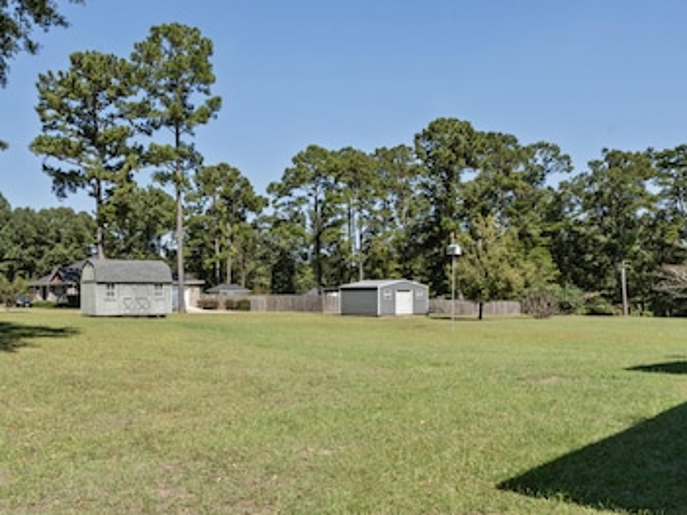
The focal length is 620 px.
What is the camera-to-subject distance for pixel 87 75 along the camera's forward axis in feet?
112

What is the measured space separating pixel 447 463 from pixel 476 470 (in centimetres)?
27

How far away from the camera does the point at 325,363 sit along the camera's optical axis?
12.4 meters

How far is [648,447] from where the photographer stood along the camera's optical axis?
6.05 m

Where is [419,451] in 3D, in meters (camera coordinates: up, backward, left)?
(-1.77, -5.69, -0.67)

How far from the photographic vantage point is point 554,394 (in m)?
8.95

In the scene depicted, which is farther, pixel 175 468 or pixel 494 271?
pixel 494 271

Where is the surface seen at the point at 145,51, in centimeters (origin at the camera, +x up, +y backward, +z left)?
(1202, -3527, 1165)

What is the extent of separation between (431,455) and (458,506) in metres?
1.29

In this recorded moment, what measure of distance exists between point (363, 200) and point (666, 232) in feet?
74.3

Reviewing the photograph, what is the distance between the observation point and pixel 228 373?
417 inches

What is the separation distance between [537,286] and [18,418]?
42.9 m

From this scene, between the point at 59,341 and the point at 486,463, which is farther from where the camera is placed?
the point at 59,341

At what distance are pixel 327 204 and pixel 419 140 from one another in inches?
360

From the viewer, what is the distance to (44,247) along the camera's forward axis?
6240 centimetres

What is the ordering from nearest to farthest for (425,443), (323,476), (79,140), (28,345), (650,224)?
1. (323,476)
2. (425,443)
3. (28,345)
4. (79,140)
5. (650,224)

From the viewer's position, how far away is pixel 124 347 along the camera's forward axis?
14116 millimetres

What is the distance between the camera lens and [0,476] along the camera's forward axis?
14.6 ft

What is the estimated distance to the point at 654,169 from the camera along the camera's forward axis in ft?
172

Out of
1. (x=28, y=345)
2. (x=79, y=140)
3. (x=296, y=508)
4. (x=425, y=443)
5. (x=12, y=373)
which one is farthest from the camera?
(x=79, y=140)

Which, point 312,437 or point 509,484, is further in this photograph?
point 312,437

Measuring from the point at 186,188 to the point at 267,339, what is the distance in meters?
20.7

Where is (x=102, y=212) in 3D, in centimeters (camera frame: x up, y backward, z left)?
(258, -3365, 1378)
